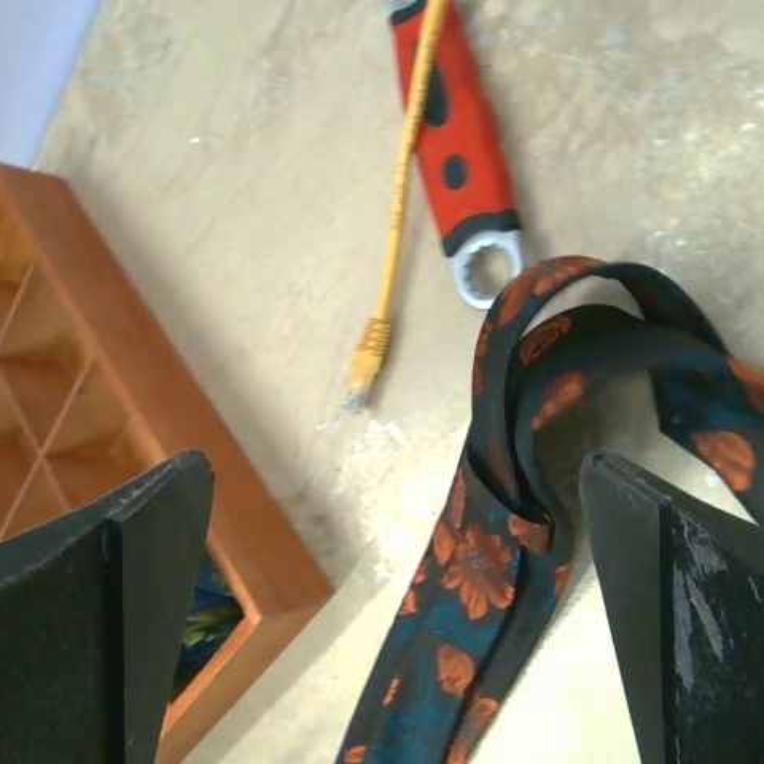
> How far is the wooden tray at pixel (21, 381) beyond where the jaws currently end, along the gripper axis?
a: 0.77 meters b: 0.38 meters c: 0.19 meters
c
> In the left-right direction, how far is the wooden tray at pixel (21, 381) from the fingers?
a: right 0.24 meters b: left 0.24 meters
b
